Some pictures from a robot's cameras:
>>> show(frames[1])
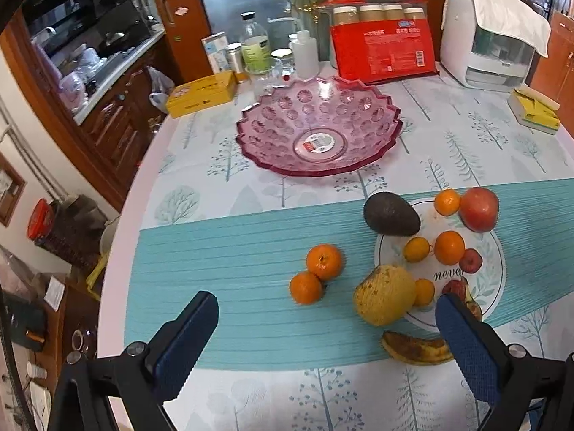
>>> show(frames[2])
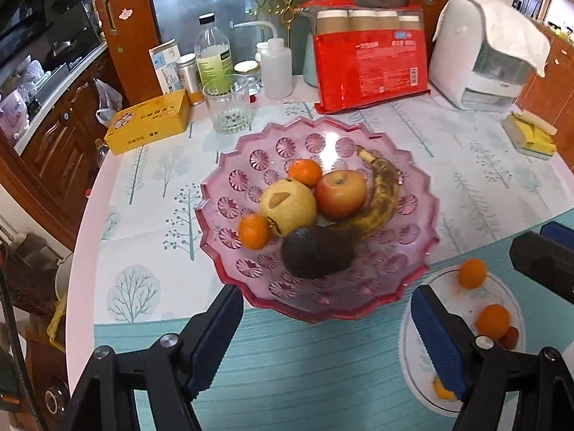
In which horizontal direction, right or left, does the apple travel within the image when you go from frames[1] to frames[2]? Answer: Left
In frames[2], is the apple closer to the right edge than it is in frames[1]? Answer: No
